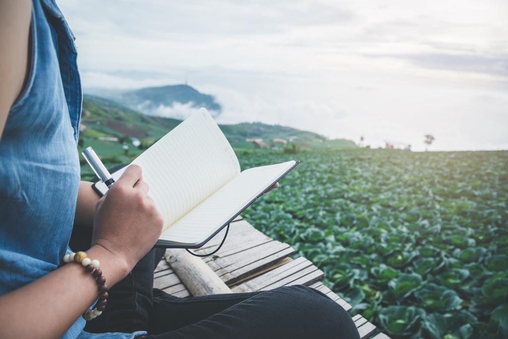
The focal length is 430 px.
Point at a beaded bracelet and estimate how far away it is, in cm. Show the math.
Pixel: (99, 279)
Edges: (81, 252), (101, 313)
Size in the image = sqrt((101 - 81)**2 + (313 - 252)**2) = 64 px
Physical size ~ 6.1 cm
Distance = focal length * physical size / size in the image = 430 * 6.1 / 64 = 41.0 cm
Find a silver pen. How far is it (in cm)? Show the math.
Pixel: (98, 166)
Edges: (85, 149), (110, 186)
Size in the image = sqrt((110 - 85)**2 + (186 - 149)**2) = 45 px
Physical size ~ 5.4 cm
Distance = focal length * physical size / size in the image = 430 * 5.4 / 45 = 51.6 cm
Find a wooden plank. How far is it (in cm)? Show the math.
Pixel: (282, 278)
Edges: (231, 290), (320, 270)
Size in the image = sqrt((320 - 231)**2 + (290 - 270)**2) = 91 px
Physical size ~ 18.3 cm
Distance = focal length * physical size / size in the image = 430 * 18.3 / 91 = 86.5 cm
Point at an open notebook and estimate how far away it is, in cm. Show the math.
Pixel: (199, 181)
Edges: (100, 193), (296, 164)
Size in the image = sqrt((296 - 100)**2 + (193 - 164)**2) = 198 px
Physical size ~ 27.1 cm
Distance = focal length * physical size / size in the image = 430 * 27.1 / 198 = 58.9 cm
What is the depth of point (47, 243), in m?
0.420
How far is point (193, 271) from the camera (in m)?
0.840
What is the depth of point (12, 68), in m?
0.351
